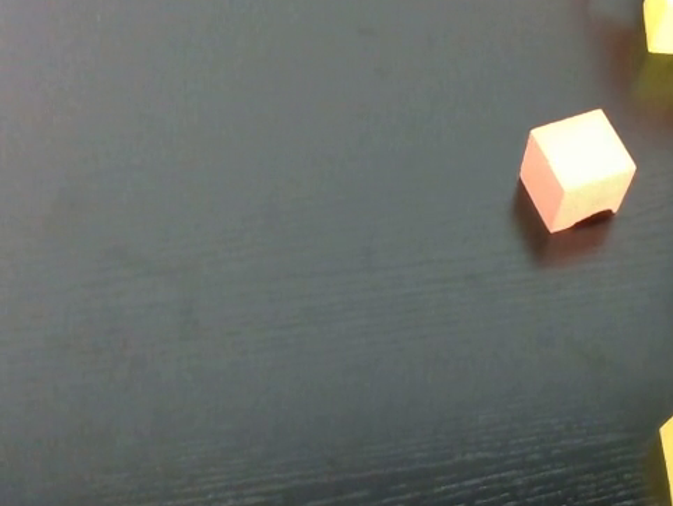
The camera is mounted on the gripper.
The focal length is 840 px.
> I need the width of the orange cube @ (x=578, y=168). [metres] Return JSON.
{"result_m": 0.05}
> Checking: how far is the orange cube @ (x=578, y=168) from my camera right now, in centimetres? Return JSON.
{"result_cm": 39}
